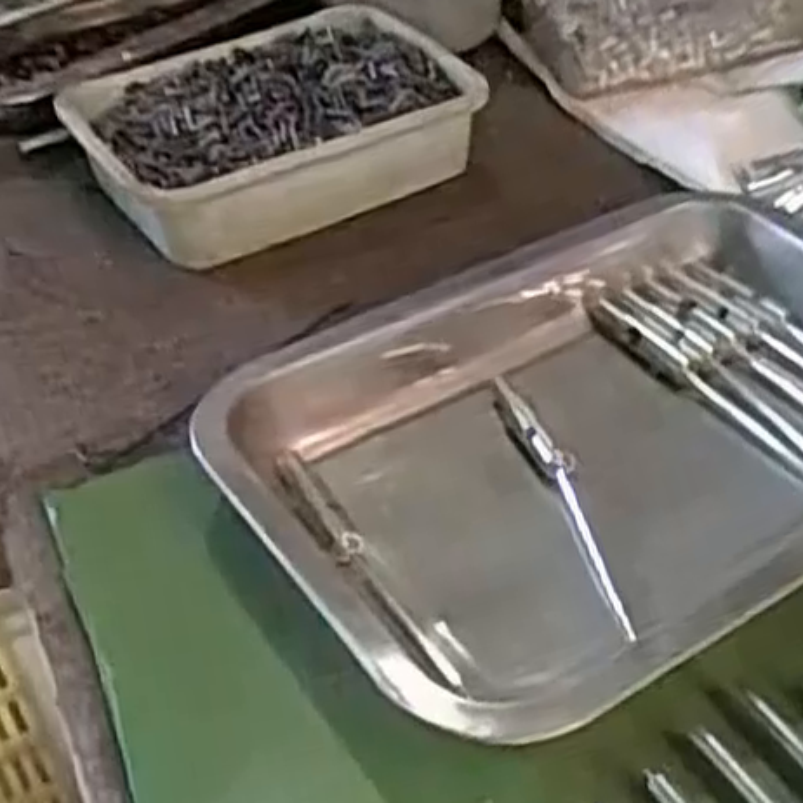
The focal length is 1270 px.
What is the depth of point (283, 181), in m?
0.595
